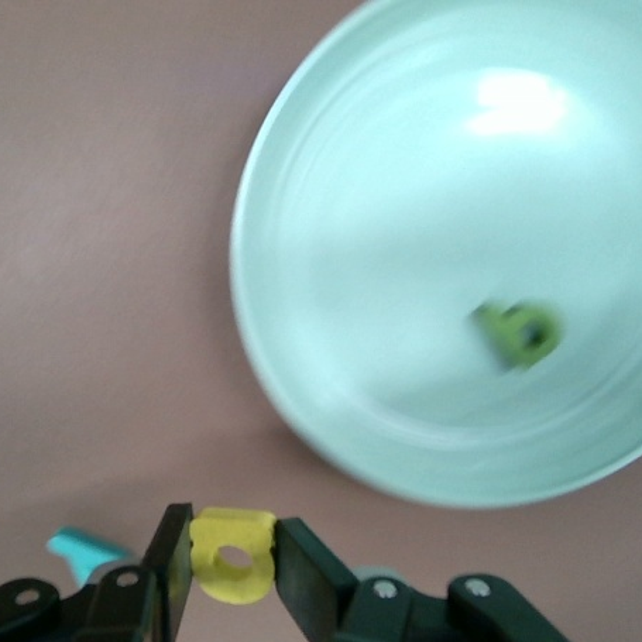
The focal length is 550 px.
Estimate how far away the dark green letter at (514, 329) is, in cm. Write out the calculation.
Real size ≈ 2.7 cm
Edge pixels: (490, 346), (548, 308)
Apparent size = √((548 − 490)² + (346 − 308)²) = 69 px
Distance = focal length × real size ÷ apparent size = 550 × 2.7 ÷ 69 = 21.5 cm
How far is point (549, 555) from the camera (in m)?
0.254
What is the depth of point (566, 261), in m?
0.220
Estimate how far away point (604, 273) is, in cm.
22.0
